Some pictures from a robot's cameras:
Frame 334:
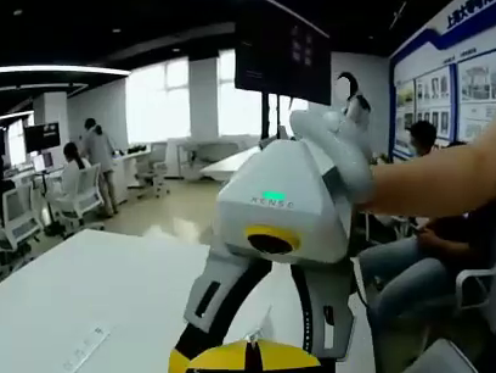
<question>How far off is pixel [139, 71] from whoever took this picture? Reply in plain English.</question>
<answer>Around 5.11 m.</answer>
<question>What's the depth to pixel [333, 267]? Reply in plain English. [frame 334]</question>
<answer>0.16 m.</answer>
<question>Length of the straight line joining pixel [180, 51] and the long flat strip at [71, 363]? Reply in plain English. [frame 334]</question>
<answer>~5.31 m</answer>
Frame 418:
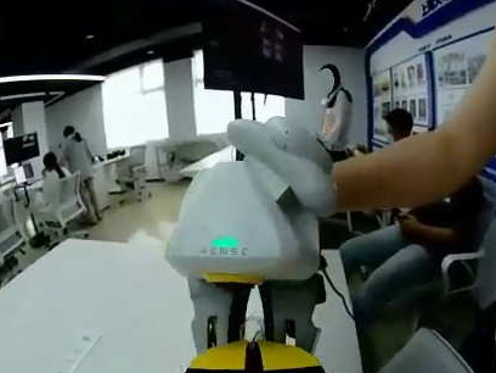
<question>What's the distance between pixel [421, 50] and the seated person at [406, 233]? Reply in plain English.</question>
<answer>2.01 m</answer>
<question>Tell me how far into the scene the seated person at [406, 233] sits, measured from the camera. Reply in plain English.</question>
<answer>Around 1.15 m.</answer>
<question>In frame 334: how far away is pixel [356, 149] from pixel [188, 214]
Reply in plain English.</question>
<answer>approx 3.40 m</answer>
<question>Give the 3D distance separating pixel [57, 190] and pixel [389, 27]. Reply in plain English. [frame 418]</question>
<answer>About 4.52 m apart.</answer>
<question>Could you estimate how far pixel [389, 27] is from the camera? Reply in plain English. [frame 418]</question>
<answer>I'd estimate 2.58 m.</answer>
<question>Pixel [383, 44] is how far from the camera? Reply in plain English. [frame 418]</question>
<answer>I'd say 2.95 m.</answer>
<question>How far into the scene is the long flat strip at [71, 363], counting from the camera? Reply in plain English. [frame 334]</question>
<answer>The depth is 0.35 m.</answer>
